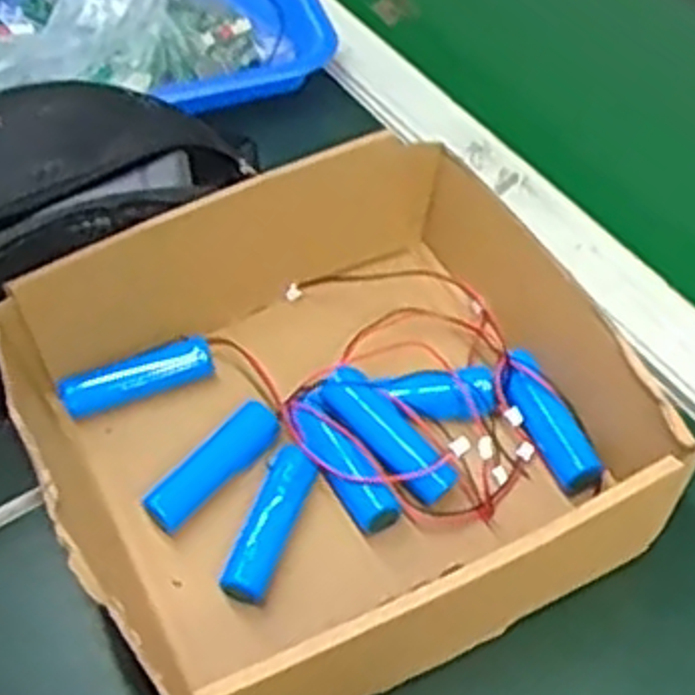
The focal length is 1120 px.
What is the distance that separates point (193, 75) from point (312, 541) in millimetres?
305

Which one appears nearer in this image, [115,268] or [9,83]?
[115,268]

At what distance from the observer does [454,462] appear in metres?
0.451

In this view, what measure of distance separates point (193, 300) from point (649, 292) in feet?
0.712

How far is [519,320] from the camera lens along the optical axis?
0.491 metres

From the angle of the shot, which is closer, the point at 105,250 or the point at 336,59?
the point at 105,250

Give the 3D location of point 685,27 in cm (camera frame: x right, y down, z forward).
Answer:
(29.3, -27.7, 98.3)

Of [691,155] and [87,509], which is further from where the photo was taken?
[691,155]

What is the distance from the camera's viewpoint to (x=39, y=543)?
0.469 m

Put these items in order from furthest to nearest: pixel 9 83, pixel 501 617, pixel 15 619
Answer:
pixel 9 83
pixel 15 619
pixel 501 617

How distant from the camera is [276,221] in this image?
510 mm

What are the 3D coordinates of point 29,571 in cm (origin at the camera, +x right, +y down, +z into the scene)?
(-13.3, 9.4, 46.4)

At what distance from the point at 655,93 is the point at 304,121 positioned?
510 mm

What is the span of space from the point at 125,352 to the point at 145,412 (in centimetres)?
3.0

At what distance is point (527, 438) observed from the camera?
47.3cm

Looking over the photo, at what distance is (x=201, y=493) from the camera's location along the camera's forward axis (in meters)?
0.462

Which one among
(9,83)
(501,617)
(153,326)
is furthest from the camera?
(9,83)

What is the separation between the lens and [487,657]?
0.417 m

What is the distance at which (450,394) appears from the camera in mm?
480

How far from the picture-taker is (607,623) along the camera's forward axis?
1.389 ft

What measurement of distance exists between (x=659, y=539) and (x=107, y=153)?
0.305 metres

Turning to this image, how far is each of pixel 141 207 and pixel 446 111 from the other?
206mm

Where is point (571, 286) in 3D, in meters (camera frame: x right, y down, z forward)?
(0.091, -0.025, 0.457)
